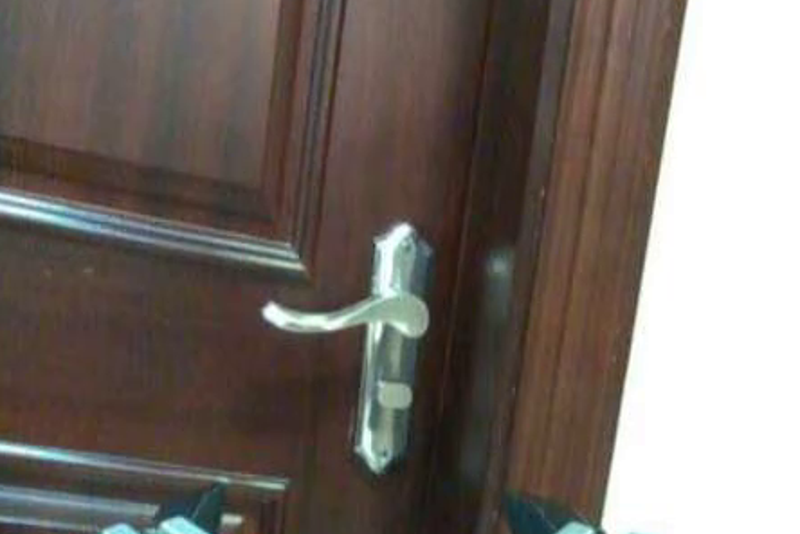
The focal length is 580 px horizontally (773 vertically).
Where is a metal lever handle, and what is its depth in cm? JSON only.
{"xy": [402, 311], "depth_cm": 40.8}
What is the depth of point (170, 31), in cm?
41.1
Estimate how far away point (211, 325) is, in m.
0.433
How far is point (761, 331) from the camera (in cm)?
39.8
